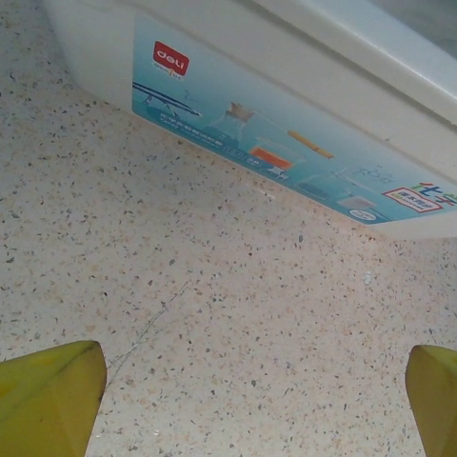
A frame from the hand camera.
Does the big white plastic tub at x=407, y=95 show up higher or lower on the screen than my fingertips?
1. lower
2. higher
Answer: 2. higher
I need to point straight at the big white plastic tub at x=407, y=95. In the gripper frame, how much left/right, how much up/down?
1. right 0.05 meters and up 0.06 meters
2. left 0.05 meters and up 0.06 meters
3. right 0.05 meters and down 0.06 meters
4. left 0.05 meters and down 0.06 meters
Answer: 1. right 0.05 meters and up 0.06 meters
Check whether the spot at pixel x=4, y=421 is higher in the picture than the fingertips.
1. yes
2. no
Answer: 2. no
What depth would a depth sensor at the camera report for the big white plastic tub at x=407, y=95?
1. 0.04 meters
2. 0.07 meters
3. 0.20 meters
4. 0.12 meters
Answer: 4. 0.12 meters
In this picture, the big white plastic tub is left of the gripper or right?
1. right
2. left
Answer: 1. right
